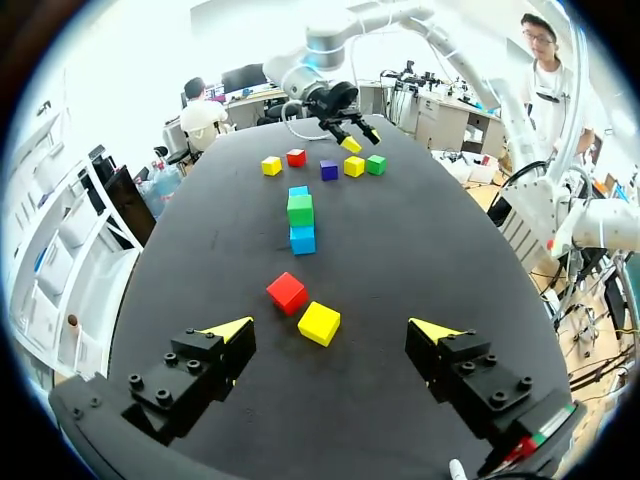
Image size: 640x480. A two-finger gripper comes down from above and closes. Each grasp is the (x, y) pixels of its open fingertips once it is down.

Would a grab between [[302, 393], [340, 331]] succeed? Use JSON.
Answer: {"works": false, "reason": "finger_hits_object"}

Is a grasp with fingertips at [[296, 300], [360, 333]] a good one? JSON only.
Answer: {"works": false, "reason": "blocked"}

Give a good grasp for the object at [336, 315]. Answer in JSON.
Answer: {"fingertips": [[298, 316], [344, 338]]}

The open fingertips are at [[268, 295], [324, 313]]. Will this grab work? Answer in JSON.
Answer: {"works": false, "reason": "blocked"}

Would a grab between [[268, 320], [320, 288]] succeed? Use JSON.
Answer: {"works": true}

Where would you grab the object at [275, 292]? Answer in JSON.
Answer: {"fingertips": [[269, 315], [304, 278]]}

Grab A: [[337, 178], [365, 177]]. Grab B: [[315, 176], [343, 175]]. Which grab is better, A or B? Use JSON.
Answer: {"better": "B", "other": "finger_hits_object"}

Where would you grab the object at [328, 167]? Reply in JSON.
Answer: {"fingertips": [[316, 174], [343, 173]]}

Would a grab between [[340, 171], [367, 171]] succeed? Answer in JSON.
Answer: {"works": true}

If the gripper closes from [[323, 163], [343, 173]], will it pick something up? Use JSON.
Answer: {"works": false, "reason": "slips"}

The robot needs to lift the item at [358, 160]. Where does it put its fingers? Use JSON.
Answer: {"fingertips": [[343, 165], [365, 176]]}

